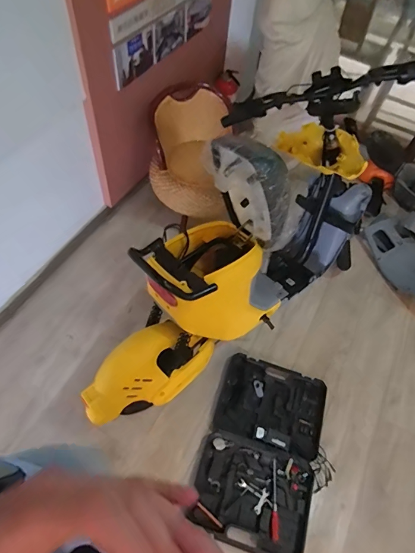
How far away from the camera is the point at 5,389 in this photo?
1.462 m

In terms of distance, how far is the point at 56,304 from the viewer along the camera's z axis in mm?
1628

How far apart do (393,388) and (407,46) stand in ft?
6.636

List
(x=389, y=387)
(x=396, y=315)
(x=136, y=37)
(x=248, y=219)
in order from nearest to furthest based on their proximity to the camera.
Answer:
(x=248, y=219)
(x=136, y=37)
(x=389, y=387)
(x=396, y=315)

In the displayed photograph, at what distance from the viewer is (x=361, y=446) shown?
4.854ft

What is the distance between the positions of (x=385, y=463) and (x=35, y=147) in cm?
176.9

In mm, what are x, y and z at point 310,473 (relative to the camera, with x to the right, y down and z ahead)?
(386, 737, 1389)

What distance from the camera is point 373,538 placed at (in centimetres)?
138.6

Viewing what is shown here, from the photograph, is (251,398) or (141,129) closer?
(251,398)

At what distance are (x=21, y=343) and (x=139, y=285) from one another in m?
0.541

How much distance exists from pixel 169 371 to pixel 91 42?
1198 millimetres

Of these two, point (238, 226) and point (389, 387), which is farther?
point (389, 387)

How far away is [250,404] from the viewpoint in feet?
4.950

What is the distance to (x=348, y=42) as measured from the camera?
6.907 feet

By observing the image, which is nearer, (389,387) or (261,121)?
(389,387)

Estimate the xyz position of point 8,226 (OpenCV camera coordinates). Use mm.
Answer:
(-736, -184, 1376)

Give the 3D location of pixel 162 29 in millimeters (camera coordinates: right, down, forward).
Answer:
(-189, -1042, 1567)

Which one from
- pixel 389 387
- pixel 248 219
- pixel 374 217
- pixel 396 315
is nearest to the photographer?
pixel 248 219

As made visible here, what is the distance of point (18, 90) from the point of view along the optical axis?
3.369 feet

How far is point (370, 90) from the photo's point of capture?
7.781 ft

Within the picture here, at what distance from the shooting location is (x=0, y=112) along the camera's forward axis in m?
1.039

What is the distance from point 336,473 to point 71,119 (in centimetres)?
161.3

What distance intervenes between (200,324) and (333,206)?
0.743 metres
